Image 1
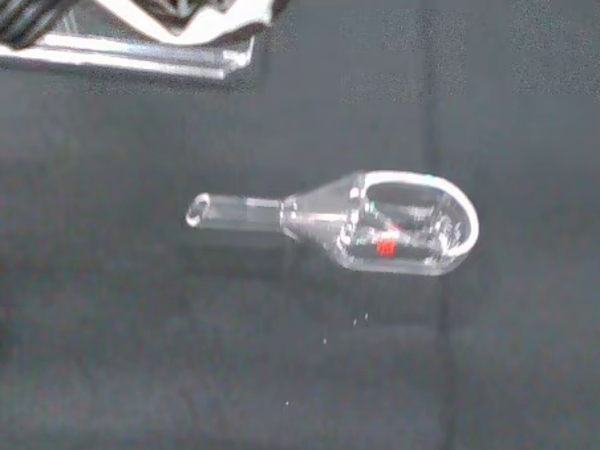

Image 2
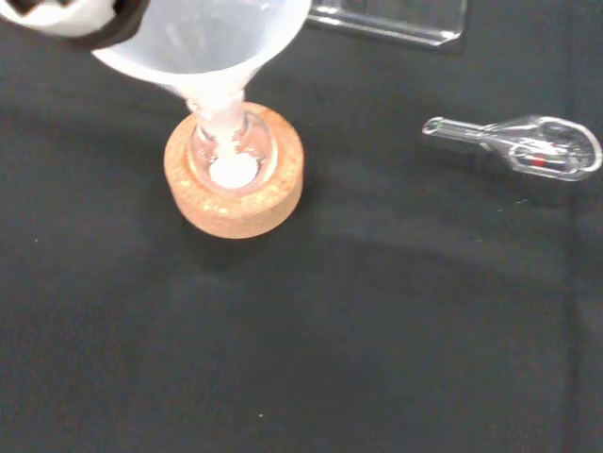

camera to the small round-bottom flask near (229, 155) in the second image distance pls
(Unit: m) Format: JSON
{"answer_m": 0.313}
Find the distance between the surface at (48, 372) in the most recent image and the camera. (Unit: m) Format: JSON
{"answer_m": 0.300}
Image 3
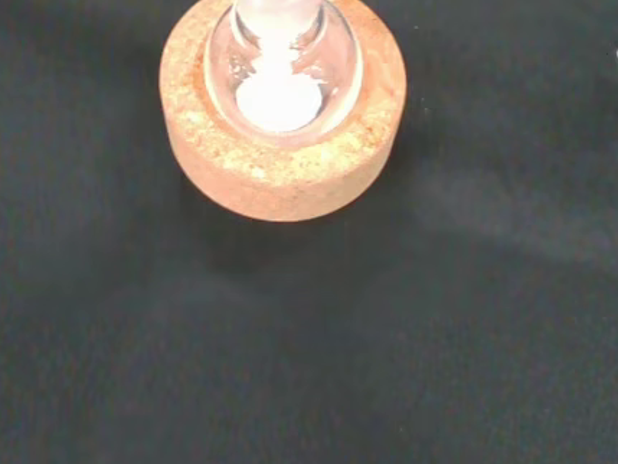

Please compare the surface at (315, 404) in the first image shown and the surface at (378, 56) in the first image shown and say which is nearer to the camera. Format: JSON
{"answer": "surface at (315, 404) in the first image shown"}
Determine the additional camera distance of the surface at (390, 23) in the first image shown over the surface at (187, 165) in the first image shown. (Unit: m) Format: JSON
{"answer_m": 0.055}
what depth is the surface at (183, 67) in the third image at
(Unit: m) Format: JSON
{"answer_m": 0.277}
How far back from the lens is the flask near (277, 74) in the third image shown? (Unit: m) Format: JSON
{"answer_m": 0.264}
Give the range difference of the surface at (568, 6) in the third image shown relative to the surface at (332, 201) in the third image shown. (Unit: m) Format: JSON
{"answer_m": 0.050}
